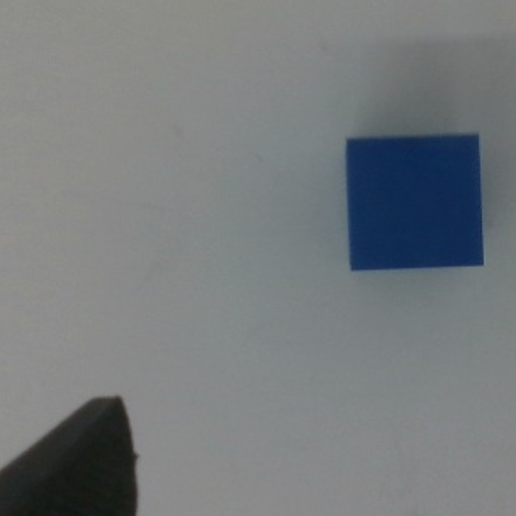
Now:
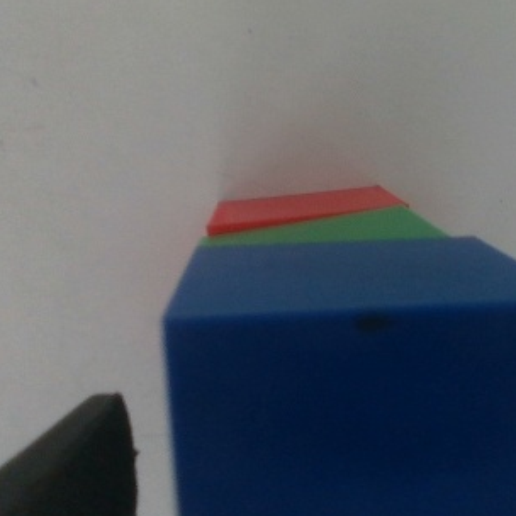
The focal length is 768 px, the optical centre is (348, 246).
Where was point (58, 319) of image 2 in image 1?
out of view
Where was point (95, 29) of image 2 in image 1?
out of view
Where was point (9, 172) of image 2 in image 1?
out of view
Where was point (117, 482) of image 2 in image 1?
on the gripper
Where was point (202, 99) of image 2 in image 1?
out of view
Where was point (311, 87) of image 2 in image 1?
out of view
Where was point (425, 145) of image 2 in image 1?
out of view
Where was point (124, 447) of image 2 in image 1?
on the gripper
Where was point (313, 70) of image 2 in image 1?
out of view
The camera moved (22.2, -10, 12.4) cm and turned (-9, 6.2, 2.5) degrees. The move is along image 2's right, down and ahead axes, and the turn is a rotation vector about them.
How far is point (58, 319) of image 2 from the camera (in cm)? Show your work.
Match in image 1: out of view, so can't triangulate
Depth by eye ≈ 22.4 cm
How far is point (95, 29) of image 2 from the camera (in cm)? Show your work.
Match in image 1: out of view, so can't triangulate
Depth by eye ≈ 21.3 cm
